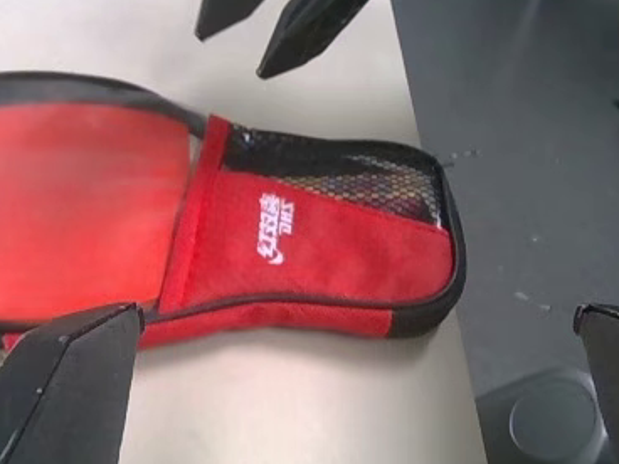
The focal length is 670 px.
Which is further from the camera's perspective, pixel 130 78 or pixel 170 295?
pixel 130 78

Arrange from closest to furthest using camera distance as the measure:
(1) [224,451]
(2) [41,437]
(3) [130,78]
(2) [41,437] < (1) [224,451] < (3) [130,78]

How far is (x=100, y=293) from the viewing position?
238mm

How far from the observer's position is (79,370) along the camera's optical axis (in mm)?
76

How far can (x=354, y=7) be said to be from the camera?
28.1cm

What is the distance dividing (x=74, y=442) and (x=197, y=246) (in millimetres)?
182

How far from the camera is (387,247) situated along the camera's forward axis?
0.266 metres

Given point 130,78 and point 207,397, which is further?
point 130,78

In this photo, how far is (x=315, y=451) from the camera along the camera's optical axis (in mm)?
217

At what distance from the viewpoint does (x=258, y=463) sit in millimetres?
211

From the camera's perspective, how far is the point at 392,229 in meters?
0.275

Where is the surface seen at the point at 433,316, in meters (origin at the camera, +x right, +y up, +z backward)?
(0.047, -0.033, -0.253)

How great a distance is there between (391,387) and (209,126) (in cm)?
14.9

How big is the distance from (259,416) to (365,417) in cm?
3.7

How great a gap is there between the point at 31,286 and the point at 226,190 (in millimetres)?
85

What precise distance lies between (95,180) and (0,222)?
0.044 metres

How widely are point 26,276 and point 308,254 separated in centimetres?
10.4

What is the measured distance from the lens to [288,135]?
31.9 centimetres

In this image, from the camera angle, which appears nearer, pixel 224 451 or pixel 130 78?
pixel 224 451

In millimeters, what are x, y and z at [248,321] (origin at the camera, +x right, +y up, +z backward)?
(-23, -33, -241)

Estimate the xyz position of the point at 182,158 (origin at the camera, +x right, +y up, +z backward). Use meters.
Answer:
(-0.057, 0.032, -0.303)

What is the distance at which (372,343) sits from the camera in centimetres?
25.6

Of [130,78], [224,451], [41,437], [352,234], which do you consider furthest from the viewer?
[130,78]
